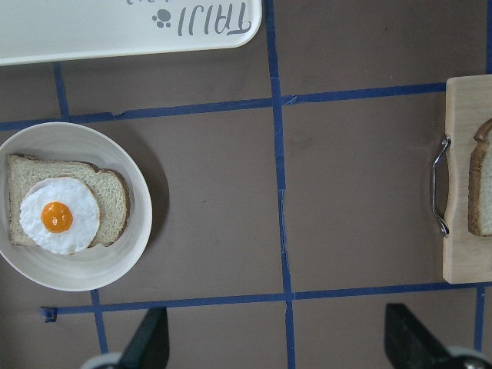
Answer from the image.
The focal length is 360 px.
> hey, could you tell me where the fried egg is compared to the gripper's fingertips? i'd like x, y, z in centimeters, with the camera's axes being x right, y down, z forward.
(-22.4, -3.1, 24.2)
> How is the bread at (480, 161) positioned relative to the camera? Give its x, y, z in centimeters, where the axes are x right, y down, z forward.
(25.1, -2.5, 38.3)
